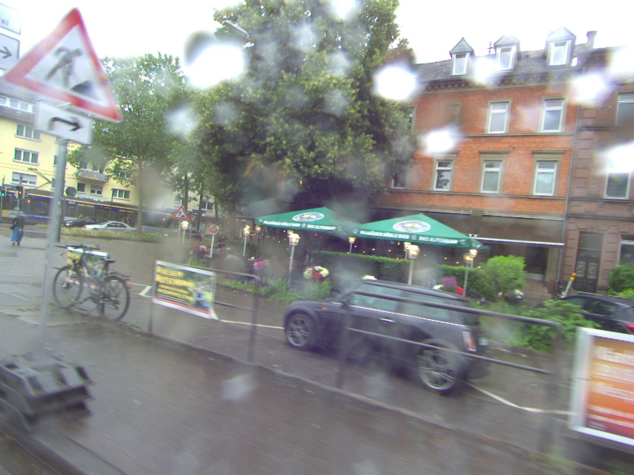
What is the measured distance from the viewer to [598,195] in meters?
20.6

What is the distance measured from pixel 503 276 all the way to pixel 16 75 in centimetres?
1107

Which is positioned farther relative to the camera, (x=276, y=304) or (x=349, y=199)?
(x=349, y=199)

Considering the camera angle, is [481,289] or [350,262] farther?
[350,262]

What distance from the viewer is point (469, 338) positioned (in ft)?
18.2

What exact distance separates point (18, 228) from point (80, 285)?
598 inches

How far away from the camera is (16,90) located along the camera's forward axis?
270 cm

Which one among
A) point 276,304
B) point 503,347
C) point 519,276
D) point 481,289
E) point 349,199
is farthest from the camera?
point 349,199

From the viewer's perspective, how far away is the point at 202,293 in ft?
17.2

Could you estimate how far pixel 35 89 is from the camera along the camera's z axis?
2.77m

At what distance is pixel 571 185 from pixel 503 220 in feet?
12.2

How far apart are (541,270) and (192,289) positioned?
74.0 ft

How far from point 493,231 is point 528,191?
330cm

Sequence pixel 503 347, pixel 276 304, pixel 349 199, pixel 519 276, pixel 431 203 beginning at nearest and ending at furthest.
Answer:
pixel 503 347 → pixel 519 276 → pixel 276 304 → pixel 431 203 → pixel 349 199

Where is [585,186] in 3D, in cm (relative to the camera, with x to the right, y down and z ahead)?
(1427, -263, 2092)

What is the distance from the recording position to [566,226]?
69.8 feet

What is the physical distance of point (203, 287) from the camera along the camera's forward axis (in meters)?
5.28

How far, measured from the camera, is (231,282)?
15.0 m

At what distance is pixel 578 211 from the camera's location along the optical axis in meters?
21.0

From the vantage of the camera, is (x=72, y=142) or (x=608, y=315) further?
(x=608, y=315)

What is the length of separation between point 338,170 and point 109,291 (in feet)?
41.7

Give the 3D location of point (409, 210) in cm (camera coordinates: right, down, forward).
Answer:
(600, -168, 2528)

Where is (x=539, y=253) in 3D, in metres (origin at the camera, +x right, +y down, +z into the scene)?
(12.86, 0.89, 22.58)
